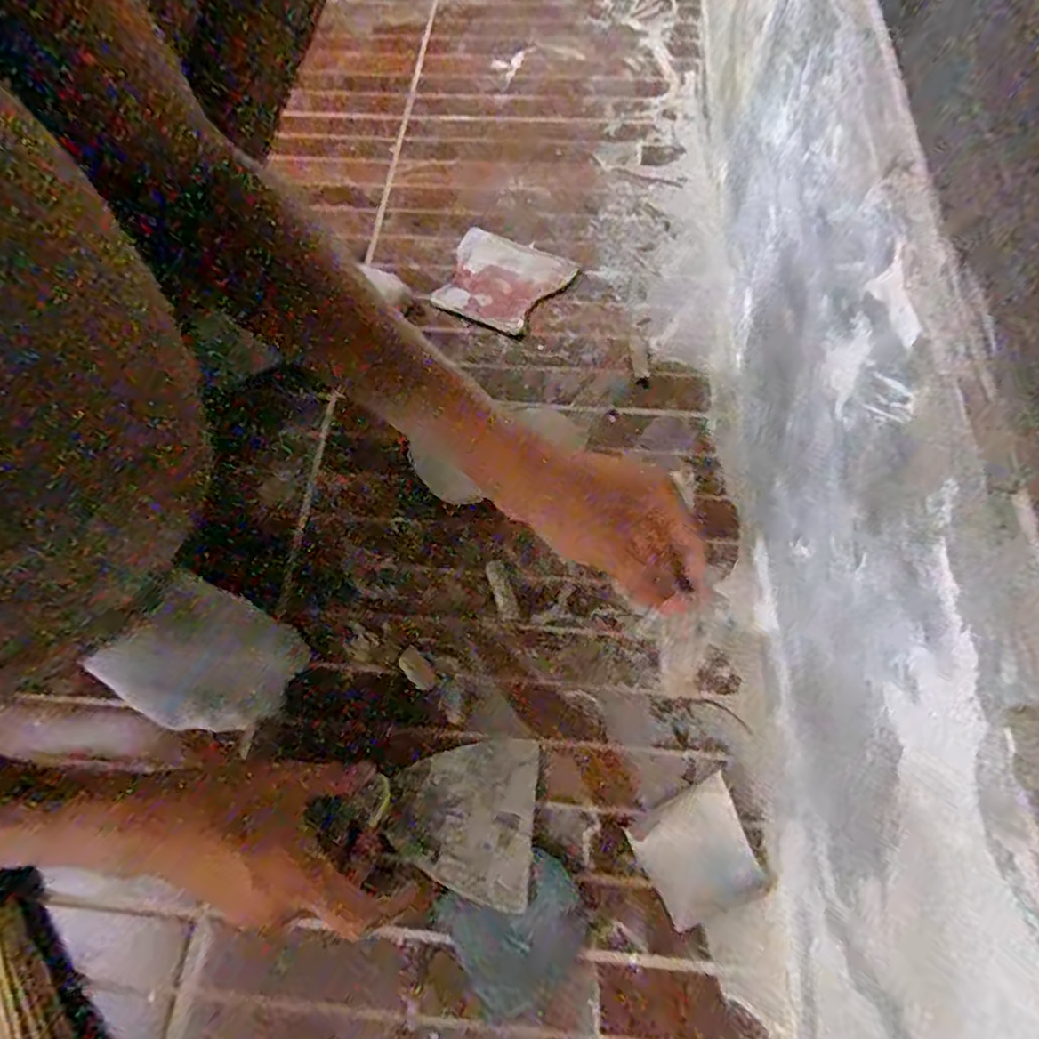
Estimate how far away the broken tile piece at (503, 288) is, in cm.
59.0
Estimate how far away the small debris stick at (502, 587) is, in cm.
46.2
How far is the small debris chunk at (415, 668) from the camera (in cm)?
43.4
